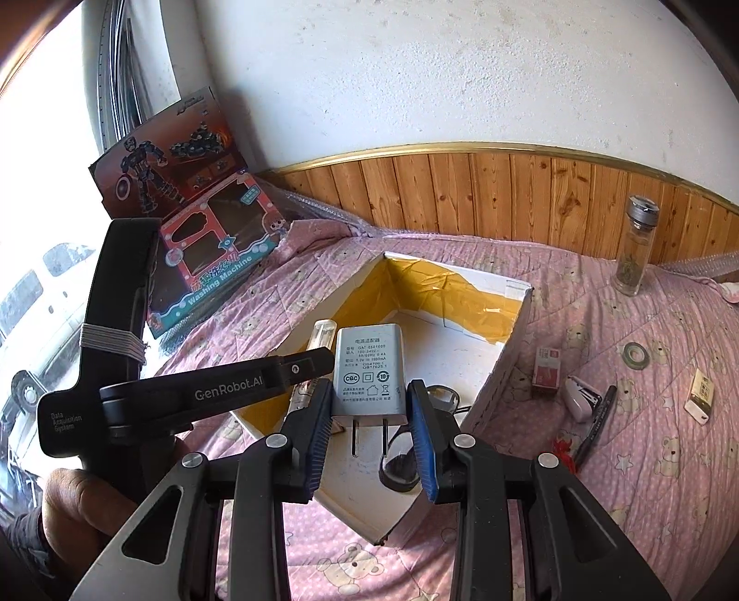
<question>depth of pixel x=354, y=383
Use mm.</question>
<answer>114 millimeters.</answer>
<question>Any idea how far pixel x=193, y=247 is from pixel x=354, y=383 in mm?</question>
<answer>758 millimeters.</answer>
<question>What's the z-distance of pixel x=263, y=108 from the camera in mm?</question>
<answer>637 millimeters.</answer>
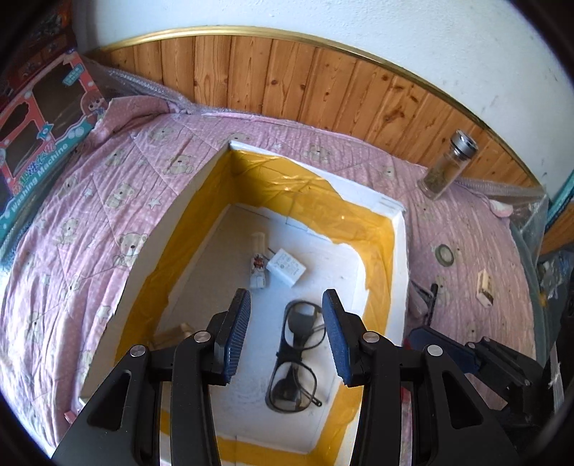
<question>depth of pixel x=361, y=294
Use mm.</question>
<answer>278 millimeters.</answer>
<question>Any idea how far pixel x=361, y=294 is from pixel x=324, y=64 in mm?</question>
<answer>459 millimeters.</answer>
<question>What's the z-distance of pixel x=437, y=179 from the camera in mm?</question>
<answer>424 millimeters.</answer>
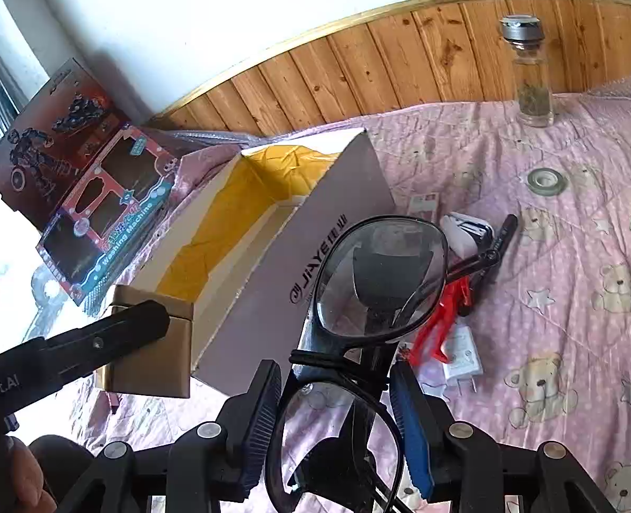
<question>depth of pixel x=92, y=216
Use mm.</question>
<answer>753 millimeters.</answer>
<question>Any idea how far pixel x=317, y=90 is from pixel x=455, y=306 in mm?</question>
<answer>599 millimeters.</answer>
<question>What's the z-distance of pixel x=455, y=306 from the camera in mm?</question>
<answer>266 millimeters.</answer>
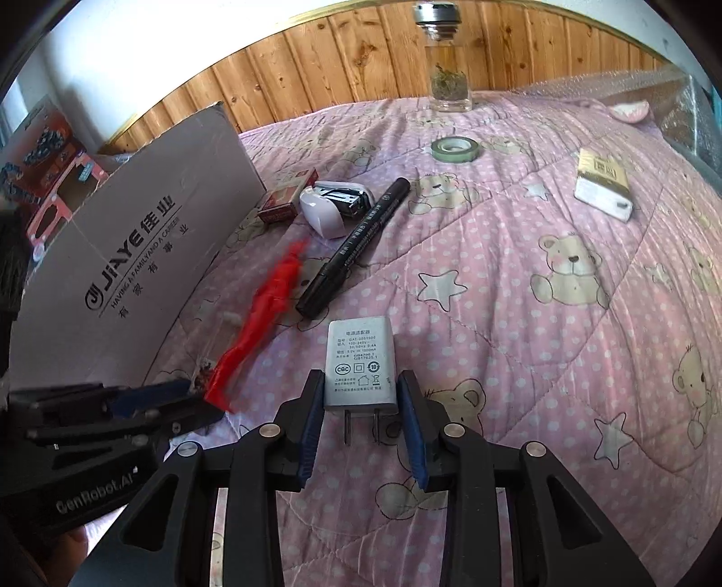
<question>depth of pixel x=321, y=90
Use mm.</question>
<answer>435 millimeters.</answer>
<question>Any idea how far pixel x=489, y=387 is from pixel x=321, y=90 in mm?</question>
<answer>589 millimeters.</answer>
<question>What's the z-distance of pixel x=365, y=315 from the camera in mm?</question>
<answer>153 millimeters.</answer>
